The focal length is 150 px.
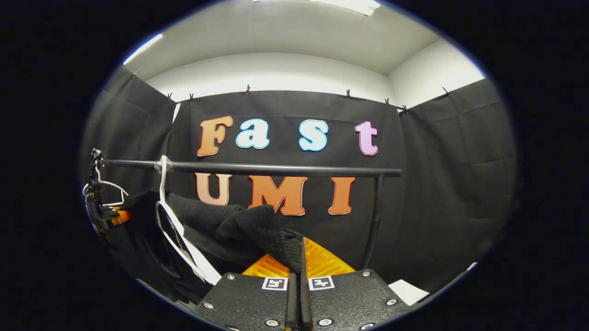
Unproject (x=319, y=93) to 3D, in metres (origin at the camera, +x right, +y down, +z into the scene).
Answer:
(0.200, -0.722, 1.068)

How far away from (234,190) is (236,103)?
0.804 meters

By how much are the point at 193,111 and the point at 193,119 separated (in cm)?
11.0

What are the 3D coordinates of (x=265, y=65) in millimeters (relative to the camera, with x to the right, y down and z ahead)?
(-400, -1555, 1445)

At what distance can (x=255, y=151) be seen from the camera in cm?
99.1

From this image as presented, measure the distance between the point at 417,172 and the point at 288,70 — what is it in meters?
1.902

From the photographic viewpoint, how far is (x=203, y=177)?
974 mm

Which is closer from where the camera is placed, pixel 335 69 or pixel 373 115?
pixel 373 115

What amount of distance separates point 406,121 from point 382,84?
1.024m

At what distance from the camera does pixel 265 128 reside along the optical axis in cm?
100.6

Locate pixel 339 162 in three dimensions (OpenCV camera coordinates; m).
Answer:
(0.307, -0.052, 0.989)

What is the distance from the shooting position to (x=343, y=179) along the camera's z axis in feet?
3.227

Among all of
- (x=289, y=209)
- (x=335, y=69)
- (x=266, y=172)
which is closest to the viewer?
(x=266, y=172)

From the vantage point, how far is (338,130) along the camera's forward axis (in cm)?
101.1

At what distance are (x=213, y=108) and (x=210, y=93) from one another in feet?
1.495

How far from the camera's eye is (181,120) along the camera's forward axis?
40.35 inches

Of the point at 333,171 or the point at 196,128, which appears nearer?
the point at 333,171

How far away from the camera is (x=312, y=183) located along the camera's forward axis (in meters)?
0.977

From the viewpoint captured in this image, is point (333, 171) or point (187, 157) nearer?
point (333, 171)

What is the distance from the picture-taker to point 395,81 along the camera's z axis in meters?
1.410

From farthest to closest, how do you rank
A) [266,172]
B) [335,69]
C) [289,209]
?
1. [335,69]
2. [289,209]
3. [266,172]

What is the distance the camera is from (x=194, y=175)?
985mm

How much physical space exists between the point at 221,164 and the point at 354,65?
246.0 centimetres
